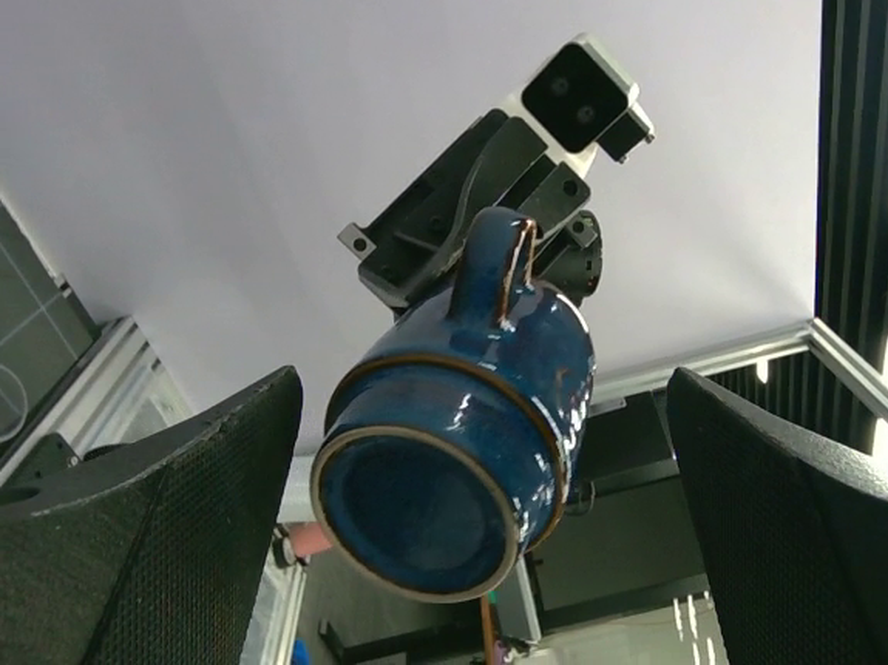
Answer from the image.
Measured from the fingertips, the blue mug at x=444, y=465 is 2.9 cm away.
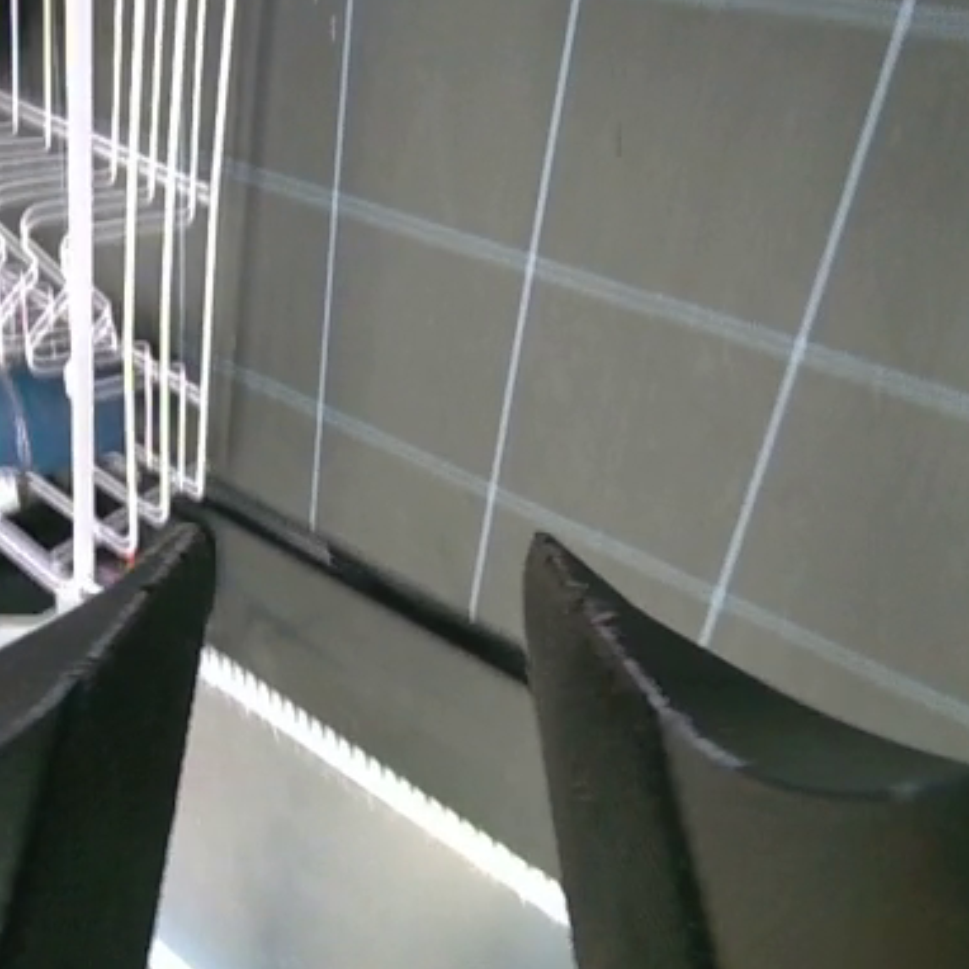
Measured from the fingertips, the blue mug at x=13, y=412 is 41.6 cm away.
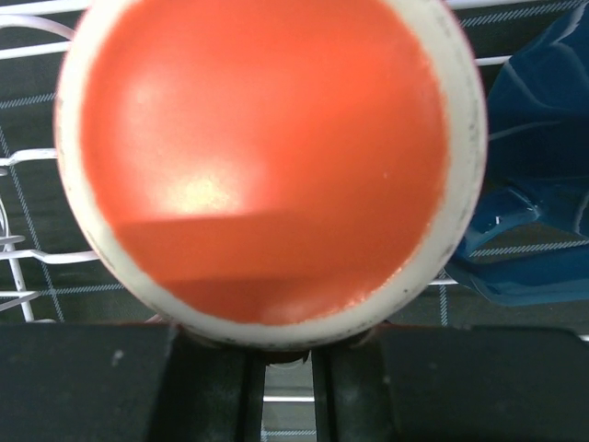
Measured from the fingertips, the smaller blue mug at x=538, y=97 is 10.6 cm away.
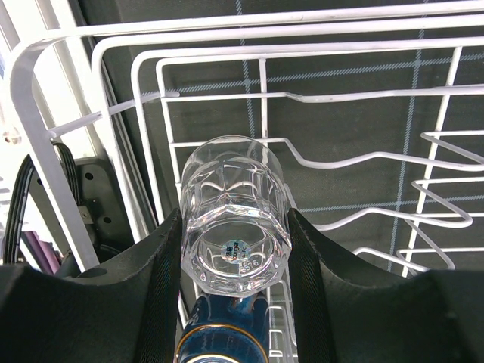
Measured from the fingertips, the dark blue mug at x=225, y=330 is 8.8 cm away.
